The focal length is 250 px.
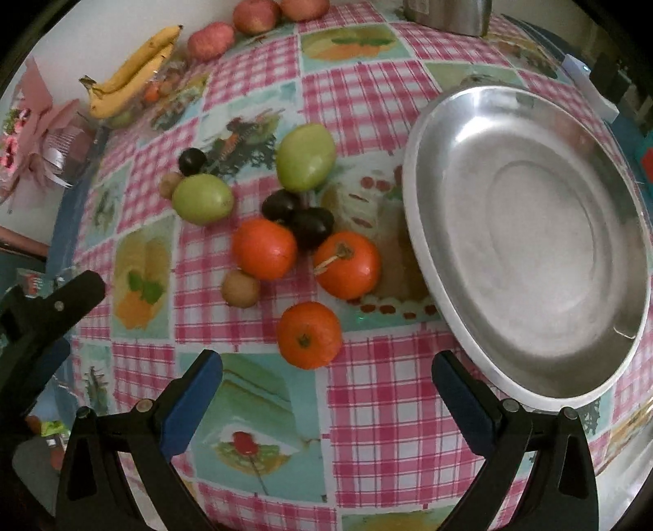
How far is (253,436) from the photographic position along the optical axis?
14.8 cm

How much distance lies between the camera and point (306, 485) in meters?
0.13

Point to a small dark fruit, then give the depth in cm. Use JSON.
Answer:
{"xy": [192, 160], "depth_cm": 18.3}

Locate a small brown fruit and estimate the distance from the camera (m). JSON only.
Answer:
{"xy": [169, 184], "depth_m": 0.186}

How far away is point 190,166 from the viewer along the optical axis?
7.29 inches

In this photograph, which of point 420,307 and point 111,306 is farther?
point 111,306

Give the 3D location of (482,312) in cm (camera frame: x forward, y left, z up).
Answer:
(13.0, -9.5, -1.9)

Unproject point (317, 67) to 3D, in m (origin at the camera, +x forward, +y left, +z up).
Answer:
(0.191, 0.008, 0.222)

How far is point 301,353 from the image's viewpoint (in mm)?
126

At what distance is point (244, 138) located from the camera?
0.20m

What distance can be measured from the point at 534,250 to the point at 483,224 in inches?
1.75

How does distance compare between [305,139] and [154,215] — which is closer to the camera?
[305,139]

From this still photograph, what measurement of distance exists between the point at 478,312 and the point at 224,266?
176 mm

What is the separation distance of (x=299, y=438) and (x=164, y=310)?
0.15 m

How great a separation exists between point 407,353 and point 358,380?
1.33 inches

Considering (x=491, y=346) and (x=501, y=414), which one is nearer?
(x=501, y=414)

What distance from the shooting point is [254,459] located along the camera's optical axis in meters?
0.14

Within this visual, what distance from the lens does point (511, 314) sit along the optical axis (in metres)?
0.13

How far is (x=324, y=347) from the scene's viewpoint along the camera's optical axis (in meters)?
0.13
